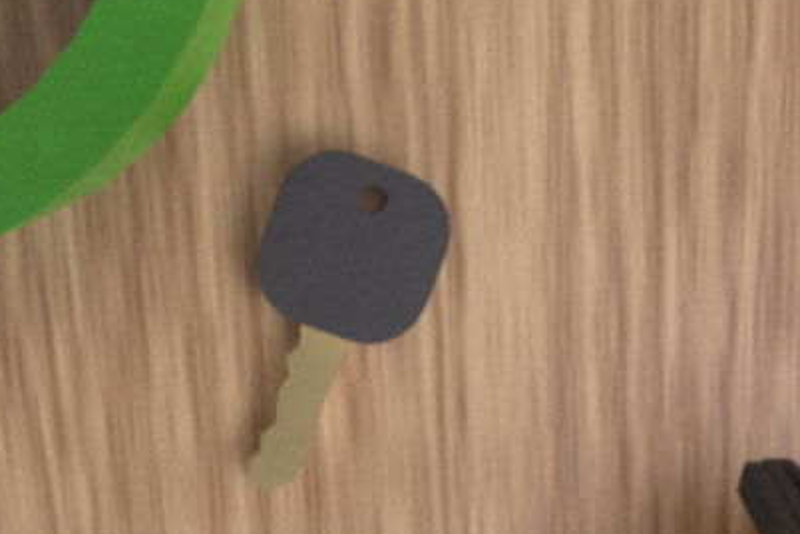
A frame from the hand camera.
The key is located 1.7 inches from the end effector's fingertips.
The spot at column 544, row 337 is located 2.1 inches from the end effector's fingertips.
